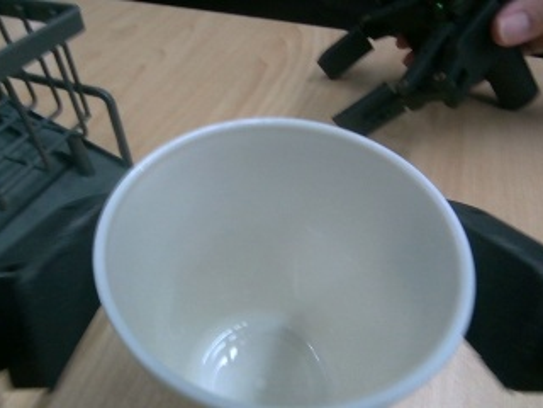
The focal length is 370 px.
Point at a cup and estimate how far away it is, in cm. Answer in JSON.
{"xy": [279, 255], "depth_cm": 12.5}
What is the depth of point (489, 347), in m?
0.073
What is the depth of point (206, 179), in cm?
10.5
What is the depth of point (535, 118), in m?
0.263
